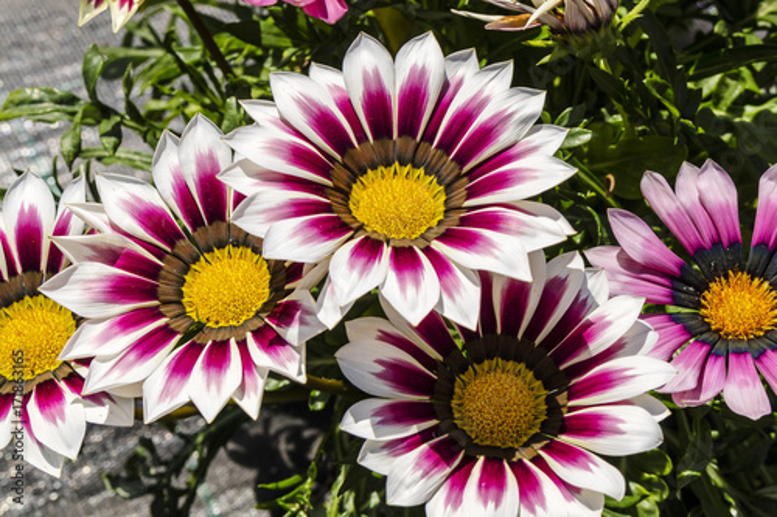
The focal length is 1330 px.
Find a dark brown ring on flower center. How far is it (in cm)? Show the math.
Pixel: (389, 160)
Edge pixels: (331, 176), (465, 190)
Apparent span = √((465 − 331)² + (190 − 176)²) = 135 px
Real span ≈ 3.3 cm
Distance from the camera = focal length × real span / apparent span = 1330 × 3.3 / 135 = 32.5 cm
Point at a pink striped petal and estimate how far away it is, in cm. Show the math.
Pixel: (100, 291)
Edge pixels: (41, 286), (156, 294)
Apparent span = √((156 − 41)² + (294 − 286)²) = 115 px
Real span ≈ 2.7 cm
Distance from the camera = focal length × real span / apparent span = 1330 × 2.7 / 115 = 31.2 cm
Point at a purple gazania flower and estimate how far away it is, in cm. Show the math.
Pixel: (401, 176)
Edge pixels: (227, 170), (569, 176)
Apparent span = √((569 − 227)² + (176 − 170)²) = 342 px
Real span ≈ 8.0 cm
Distance from the camera = focal length × real span / apparent span = 1330 × 8.0 / 342 = 31.1 cm
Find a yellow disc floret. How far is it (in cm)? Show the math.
Pixel: (397, 201)
Edge pixels: (350, 197), (443, 205)
Apparent span = √((443 − 350)² + (205 − 197)²) = 93 px
Real span ≈ 2.2 cm
Distance from the camera = focal length × real span / apparent span = 1330 × 2.2 / 93 = 31.5 cm
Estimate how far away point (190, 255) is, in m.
0.331
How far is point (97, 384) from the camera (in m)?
0.297
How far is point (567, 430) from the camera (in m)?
0.313
